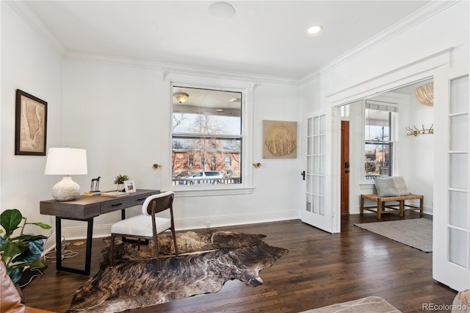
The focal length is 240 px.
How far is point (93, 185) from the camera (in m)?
3.299
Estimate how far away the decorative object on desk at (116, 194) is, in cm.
295.7
